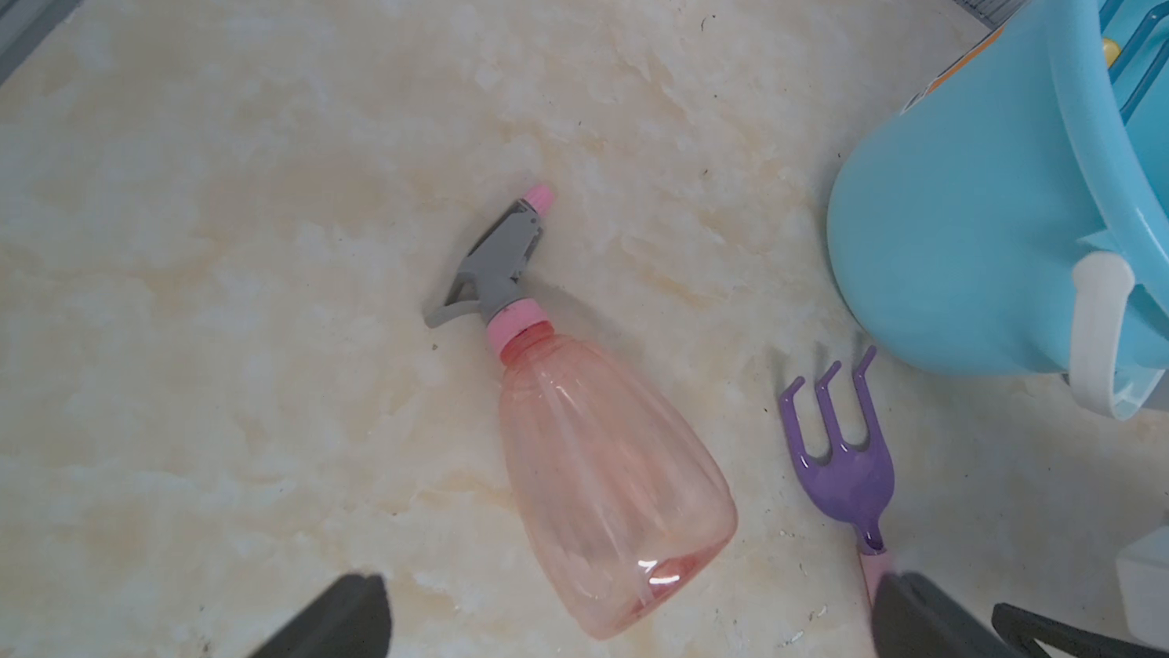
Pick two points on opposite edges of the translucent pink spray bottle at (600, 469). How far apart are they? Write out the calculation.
Actual size ≈ 17.3 cm
Endpoints: (469, 253), (675, 592)
Size in pixels = sqrt((675 - 469)^2 + (592 - 253)^2) = 397 px
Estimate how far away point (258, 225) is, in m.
0.251
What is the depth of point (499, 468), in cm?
26.4
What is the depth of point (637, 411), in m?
0.224
